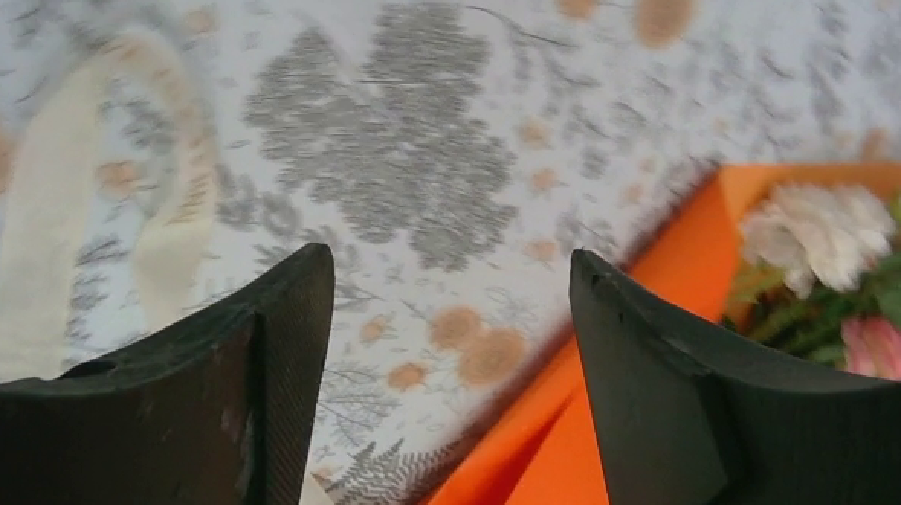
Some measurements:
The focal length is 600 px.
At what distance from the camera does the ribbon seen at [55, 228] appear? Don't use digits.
twenty-two centimetres
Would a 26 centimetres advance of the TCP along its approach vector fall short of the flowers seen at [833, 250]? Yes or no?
no
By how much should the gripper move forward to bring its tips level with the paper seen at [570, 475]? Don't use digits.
two centimetres
